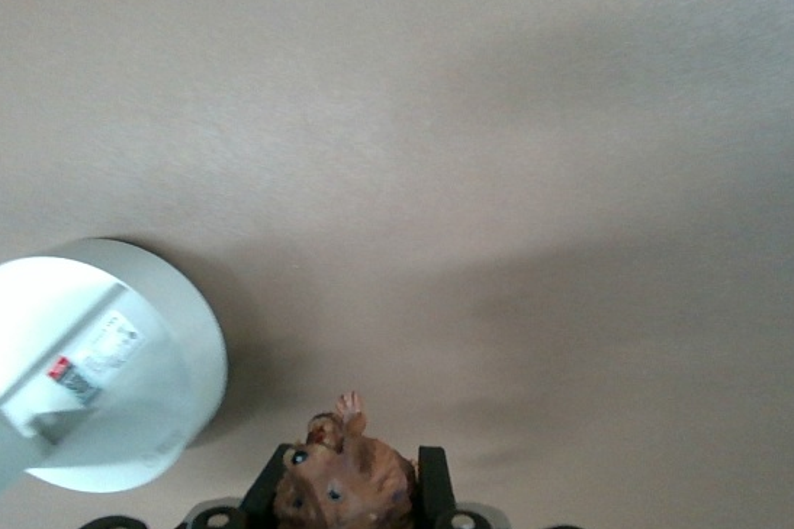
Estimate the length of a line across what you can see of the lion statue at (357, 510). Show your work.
Actual size ≈ 3.2 cm
Edges: (273, 510), (414, 510)
Apparent size = 414 − 273 = 141 px
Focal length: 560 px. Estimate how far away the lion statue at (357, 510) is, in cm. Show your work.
Distance = focal length × actual size / apparent size = 560 × 3.2 / 141 = 12.7 cm
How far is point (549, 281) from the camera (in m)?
0.254
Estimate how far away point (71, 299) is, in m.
0.243
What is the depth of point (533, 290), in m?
0.256
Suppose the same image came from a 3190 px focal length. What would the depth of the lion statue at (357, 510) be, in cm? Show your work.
Distance = focal length × actual size / apparent size = 3190 × 3.2 / 141 = 72.4 cm
